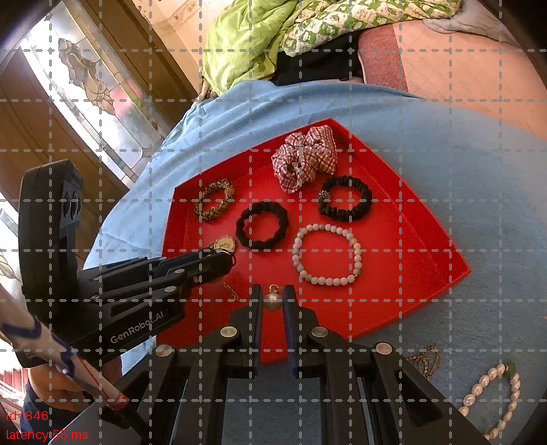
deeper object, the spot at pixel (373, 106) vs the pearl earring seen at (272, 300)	the spot at pixel (373, 106)
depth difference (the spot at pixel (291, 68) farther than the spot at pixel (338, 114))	12.3 cm
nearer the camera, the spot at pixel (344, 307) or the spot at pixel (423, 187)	the spot at pixel (344, 307)
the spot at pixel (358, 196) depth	18.9 cm
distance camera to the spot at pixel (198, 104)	57.1 cm
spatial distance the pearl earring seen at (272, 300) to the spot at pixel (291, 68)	56.1 cm
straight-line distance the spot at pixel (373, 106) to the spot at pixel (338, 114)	6.8 cm
